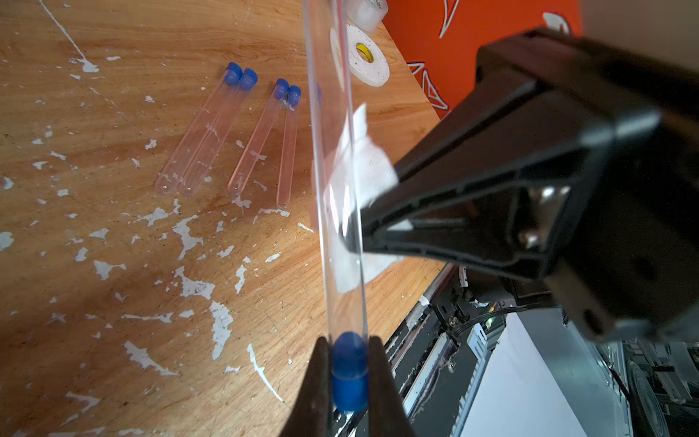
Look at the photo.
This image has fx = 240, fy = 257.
(1) depth from camera for the surface at (91, 335)
Solution: 15.2 centimetres
(2) depth from camera for the surface at (187, 128)
Solution: 23.1 centimetres
(3) depth from camera for the surface at (459, 293)
Solution: 36.1 centimetres
(4) depth from camera for the surface at (176, 257)
Solution: 19.0 centimetres
(5) depth from camera for the surface at (548, 349)
Solution: 46.9 centimetres
(6) depth from camera for the surface at (442, 133)
Solution: 9.3 centimetres
